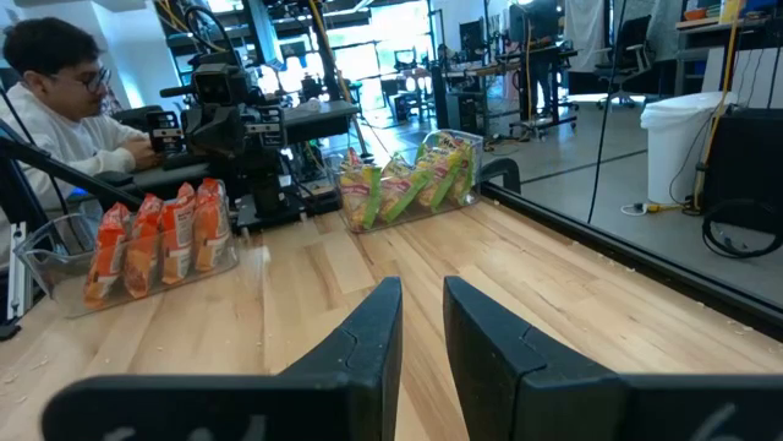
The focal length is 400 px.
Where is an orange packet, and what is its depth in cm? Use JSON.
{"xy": [178, 208], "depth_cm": 55.5}
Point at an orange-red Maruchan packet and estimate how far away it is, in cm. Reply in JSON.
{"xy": [142, 244], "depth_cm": 53.6}
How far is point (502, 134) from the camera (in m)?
4.790
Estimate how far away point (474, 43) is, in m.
4.363
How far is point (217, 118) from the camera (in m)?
0.515
